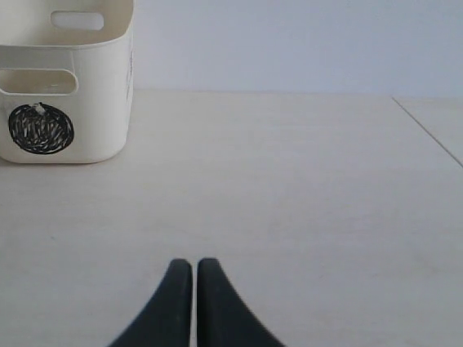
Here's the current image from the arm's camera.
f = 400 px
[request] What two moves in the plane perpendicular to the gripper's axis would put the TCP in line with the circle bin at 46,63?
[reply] left by 5.7in, up by 1.6in
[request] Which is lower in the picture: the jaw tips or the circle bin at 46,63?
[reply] the jaw tips
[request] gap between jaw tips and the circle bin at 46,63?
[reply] 13.4in
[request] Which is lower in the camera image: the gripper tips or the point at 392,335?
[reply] the point at 392,335
